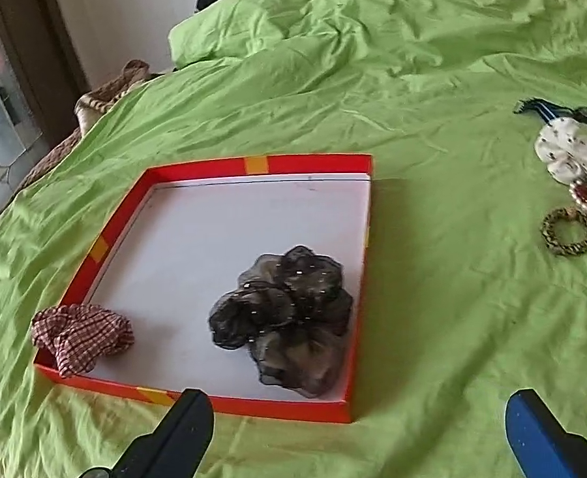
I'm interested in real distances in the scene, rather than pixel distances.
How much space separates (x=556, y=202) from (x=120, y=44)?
1240 mm

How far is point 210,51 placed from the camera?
716mm

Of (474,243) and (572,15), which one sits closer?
(474,243)

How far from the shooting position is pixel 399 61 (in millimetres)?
585

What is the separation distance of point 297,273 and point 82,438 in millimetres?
204

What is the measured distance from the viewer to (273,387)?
0.825 ft

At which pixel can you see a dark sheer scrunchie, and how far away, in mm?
(286,317), 238 mm

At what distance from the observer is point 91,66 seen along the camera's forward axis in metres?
1.126

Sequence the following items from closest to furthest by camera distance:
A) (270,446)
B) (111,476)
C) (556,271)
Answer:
(111,476), (270,446), (556,271)

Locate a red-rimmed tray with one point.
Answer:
[356,265]

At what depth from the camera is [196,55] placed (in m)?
0.730

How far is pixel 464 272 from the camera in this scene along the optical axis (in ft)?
0.960

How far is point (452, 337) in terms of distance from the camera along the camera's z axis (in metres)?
0.252

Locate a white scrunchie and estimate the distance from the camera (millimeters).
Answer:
[573, 151], 311 millimeters

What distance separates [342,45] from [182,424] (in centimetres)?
64.1

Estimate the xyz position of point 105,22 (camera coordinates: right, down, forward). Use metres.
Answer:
(-0.608, -0.676, 1.023)

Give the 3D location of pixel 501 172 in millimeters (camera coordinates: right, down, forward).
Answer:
(212, -74, 373)

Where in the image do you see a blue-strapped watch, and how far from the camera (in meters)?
(586,110), 0.443 meters

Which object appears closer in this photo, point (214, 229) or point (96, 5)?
point (214, 229)

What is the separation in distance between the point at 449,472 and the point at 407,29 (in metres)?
0.608

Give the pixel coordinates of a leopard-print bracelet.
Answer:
(570, 232)

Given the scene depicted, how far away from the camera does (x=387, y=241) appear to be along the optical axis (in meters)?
0.335

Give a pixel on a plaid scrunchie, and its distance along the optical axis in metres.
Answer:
(81, 337), 0.263 metres
